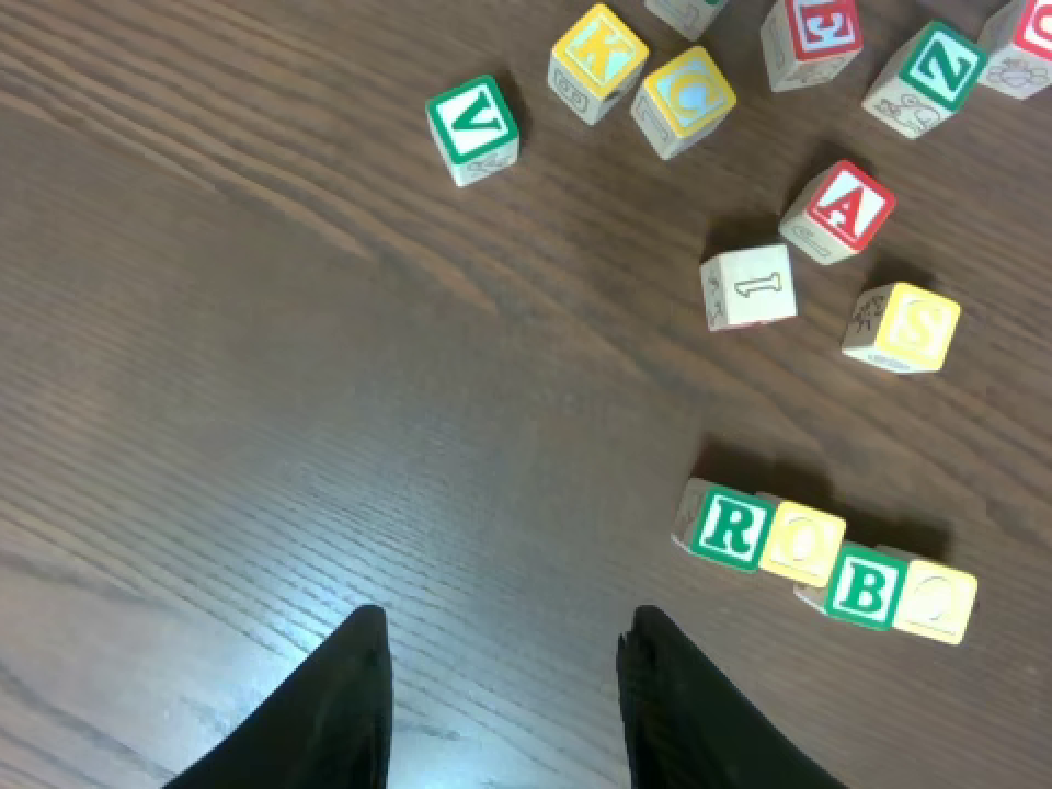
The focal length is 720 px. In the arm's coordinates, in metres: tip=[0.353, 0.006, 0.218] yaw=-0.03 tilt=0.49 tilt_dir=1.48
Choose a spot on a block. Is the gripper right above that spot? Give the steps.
Block: pixel (682, 106)
Spot straight below the gripper: (482, 484)
Gap right in the picture ≈ 0.080 m
Gap up in the picture ≈ 0.160 m
Picture right, in the arm's axes = (cos(yaw), sin(yaw)) = (cos(-0.03), sin(-0.03)) = (1.000, -0.030)
Picture up, in the arm's axes = (-sin(yaw), cos(yaw)) = (0.030, 1.000)
Move = gap right * picture right + gap up * picture up = 0.080 * (1.000, -0.030) + 0.160 * (0.030, 1.000) = (0.085, 0.158) m
Goal = tip + move = (0.353, 0.006) + (0.085, 0.158) = (0.438, 0.164) m
Length of the move = sqrt(0.085^2 + 0.158^2) = 0.179 m
Lined up (within 0.02 m)? 0.179 >= 0.02, so no
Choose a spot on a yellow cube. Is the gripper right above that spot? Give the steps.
Yellow cube: pixel (901, 327)
Spot straight below the gripper: (482, 484)
Gap right in the picture ≈ 0.172 m
Gap up in the picture ≈ 0.070 m
Picture right, in the arm's axes = (cos(yaw), sin(yaw)) = (cos(-0.03), sin(-0.03)) = (1.000, -0.030)
Picture up, in the arm's axes = (-sin(yaw), cos(yaw)) = (0.030, 1.000)
Move = gap right * picture right + gap up * picture up = 0.172 * (1.000, -0.030) + 0.070 * (0.030, 1.000) = (0.174, 0.065) m
Goal = tip + move = (0.353, 0.006) + (0.174, 0.065) = (0.527, 0.071) m
Length of the move = sqrt(0.174^2 + 0.065^2) = 0.186 m
Lined up (within 0.02 m)? 0.186 >= 0.02, so no
